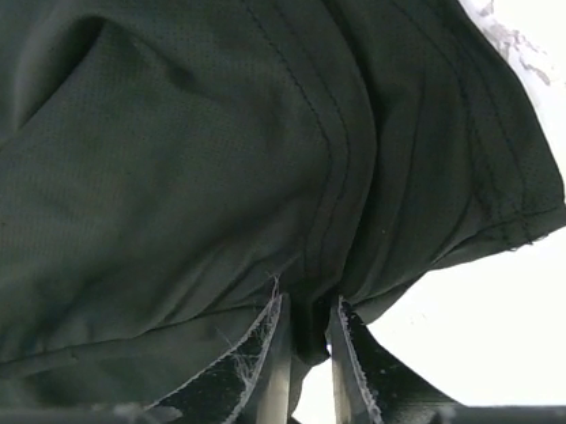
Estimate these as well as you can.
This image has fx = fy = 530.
Prompt: Does the camera see point <154, 33> from a shorter distance than point <21, 161>?
(A) Yes
(B) No
Response: A

Prompt: Does the camera see point <46, 175> from a shorter distance than point <540, 264>?
(A) No
(B) Yes
Response: A

Prompt: Give me the depth of point <306, 207>.
(A) 65.3 centimeters
(B) 16.8 centimeters
(C) 33.2 centimeters
Response: B

